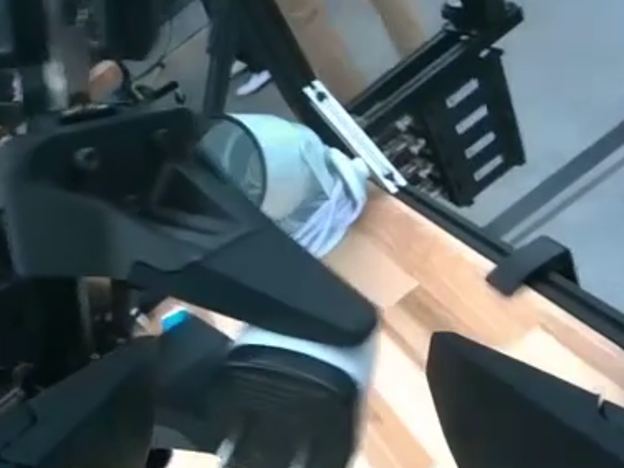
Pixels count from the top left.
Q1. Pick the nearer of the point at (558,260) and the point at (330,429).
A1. the point at (330,429)

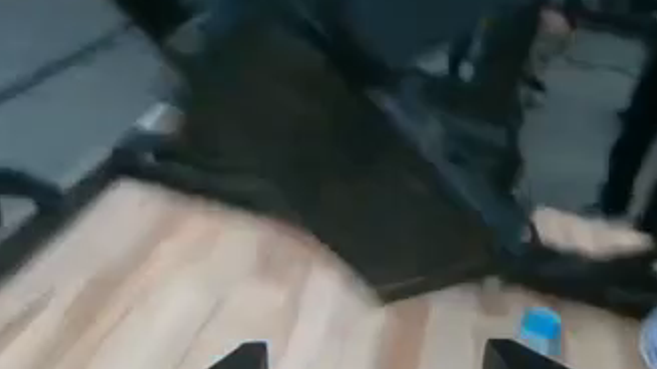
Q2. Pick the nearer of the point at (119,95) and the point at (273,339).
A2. the point at (273,339)

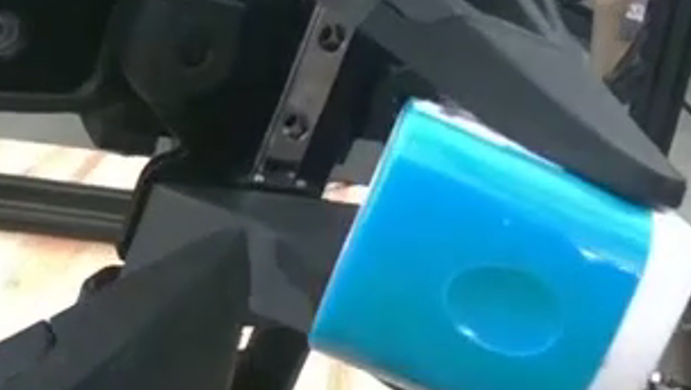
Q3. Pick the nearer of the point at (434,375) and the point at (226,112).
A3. the point at (434,375)

